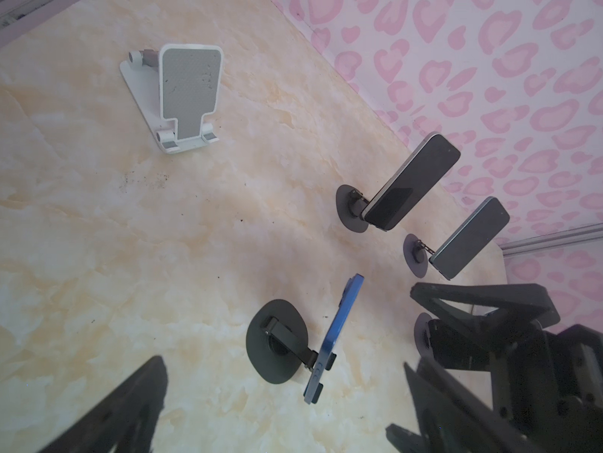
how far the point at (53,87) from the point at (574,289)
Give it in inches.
Around 45.8 inches.
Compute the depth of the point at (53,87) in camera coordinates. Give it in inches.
Around 9.1 inches.
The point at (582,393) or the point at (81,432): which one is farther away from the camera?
The point at (582,393).
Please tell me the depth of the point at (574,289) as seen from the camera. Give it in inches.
Around 29.5 inches.
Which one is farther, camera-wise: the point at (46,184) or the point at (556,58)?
The point at (556,58).
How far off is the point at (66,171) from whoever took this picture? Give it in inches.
Around 8.7 inches.
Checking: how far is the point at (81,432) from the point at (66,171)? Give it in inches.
Around 9.8 inches.
